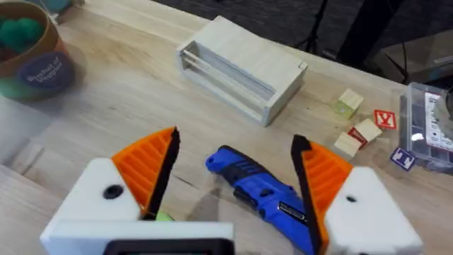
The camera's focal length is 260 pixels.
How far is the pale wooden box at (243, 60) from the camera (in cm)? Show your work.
Actual span ≈ 12.0 cm
Endpoints: (220, 97), (258, 37)
Span in the image = √((258 − 220)² + (97 − 37)²) = 71 px
Distance = focal length × actual span / span in the image = 260 × 12.0 / 71 = 43.9 cm
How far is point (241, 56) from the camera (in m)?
0.412
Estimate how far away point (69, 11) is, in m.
0.543
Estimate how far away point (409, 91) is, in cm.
41.1
